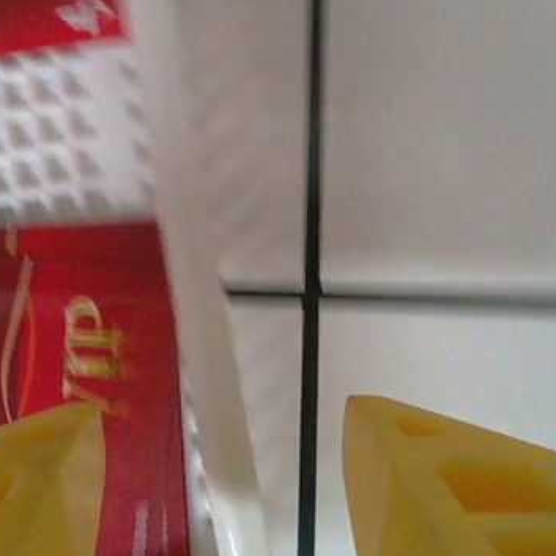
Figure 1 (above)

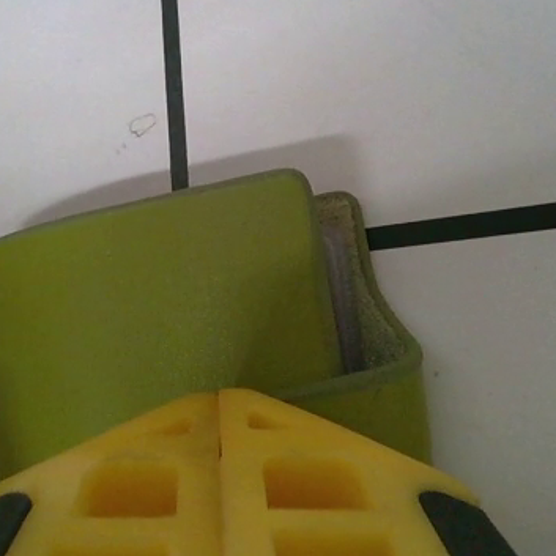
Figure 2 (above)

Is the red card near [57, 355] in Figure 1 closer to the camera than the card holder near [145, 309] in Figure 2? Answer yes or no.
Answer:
no
